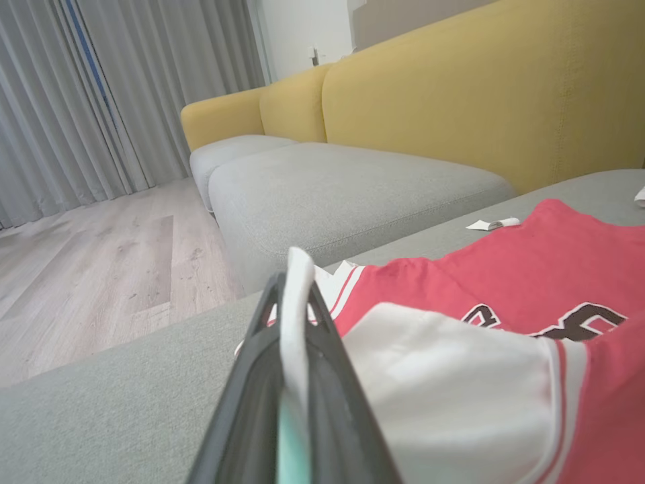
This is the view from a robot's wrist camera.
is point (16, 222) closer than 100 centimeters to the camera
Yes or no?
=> no
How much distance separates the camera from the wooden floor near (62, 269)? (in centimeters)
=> roughly 157 centimeters
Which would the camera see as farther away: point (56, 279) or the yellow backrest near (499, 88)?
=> point (56, 279)
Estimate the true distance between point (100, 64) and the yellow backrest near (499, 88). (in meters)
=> roughly 3.36 meters
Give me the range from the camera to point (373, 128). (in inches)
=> roughly 47 inches
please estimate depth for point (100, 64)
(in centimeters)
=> roughly 276 centimeters
